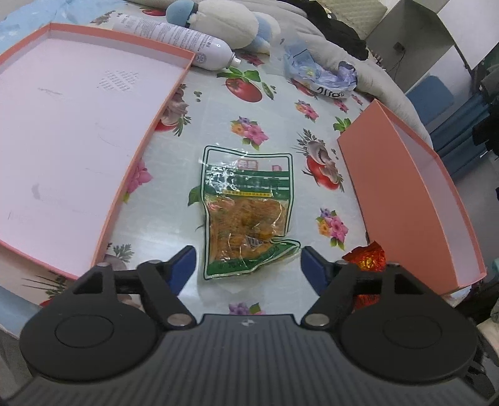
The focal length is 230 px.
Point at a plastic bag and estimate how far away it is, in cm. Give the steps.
Pixel: (246, 190)
Edges: (205, 212), (291, 209)
Size in the image = sqrt((291 - 205)^2 + (212 - 209)^2) = 86 px
Actual size: about 8.9 cm
Depth = focal length * actual size / size in the image = 230 * 8.9 / 86 = 23.8 cm
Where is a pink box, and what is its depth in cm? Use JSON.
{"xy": [409, 200], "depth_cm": 26.4}
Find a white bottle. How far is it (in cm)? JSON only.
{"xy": [214, 54], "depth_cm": 32.5}
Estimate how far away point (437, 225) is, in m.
0.22
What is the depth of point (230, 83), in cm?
36.5
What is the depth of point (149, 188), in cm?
20.9
